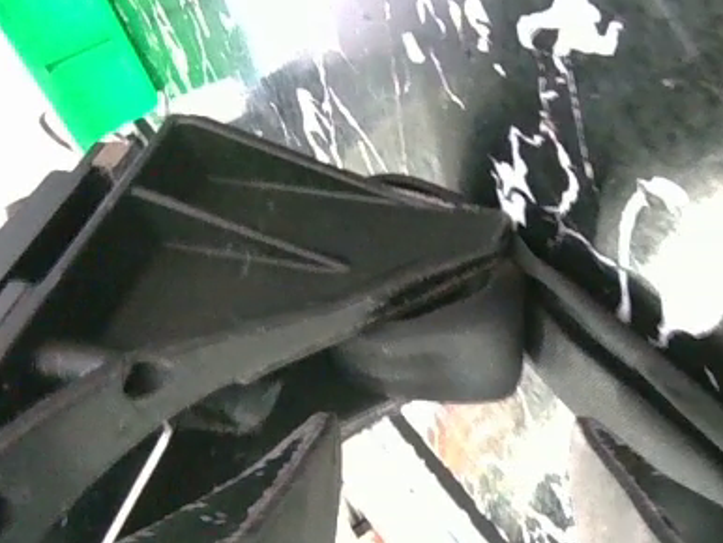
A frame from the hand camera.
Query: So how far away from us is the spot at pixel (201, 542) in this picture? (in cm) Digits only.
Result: 8.5
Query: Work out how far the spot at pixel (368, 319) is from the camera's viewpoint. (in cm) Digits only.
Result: 15.4
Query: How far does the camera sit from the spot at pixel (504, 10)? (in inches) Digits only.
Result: 4.9
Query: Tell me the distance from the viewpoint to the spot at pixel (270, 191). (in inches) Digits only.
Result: 6.9
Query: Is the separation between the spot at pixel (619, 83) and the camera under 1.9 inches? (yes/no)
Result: No
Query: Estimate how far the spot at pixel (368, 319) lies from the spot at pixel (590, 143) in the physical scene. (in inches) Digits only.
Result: 2.3
